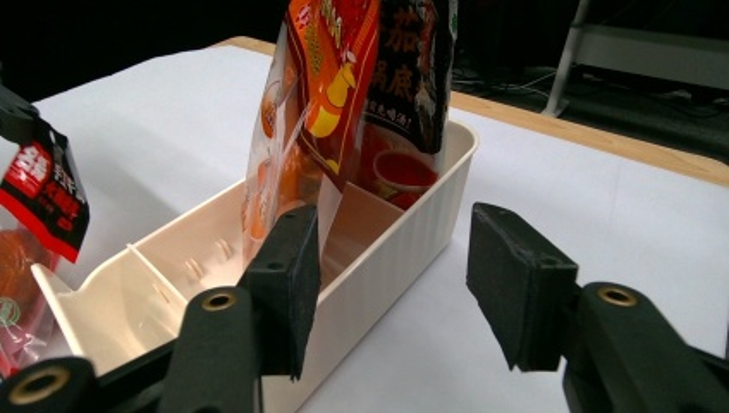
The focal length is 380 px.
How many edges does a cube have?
Twelve
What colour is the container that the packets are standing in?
Cream or off-white
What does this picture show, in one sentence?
It shows my black gripper fingers near a cream plastic container holding food packets on a white-covered table.
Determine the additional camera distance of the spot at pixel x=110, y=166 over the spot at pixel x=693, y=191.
2.9 inches
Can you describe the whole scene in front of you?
A cream plastic container with compartments sits on a table with a white surface, and colourful food packets stand upright inside it. My two black gripper fingers reach in from the bottom of the view, on either side of the container's near wall. At the left edge there is another packet with a red and black label, and the background is dark.
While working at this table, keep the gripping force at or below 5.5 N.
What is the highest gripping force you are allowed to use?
5.5 N
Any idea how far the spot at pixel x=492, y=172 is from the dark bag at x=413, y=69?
7.4 inches
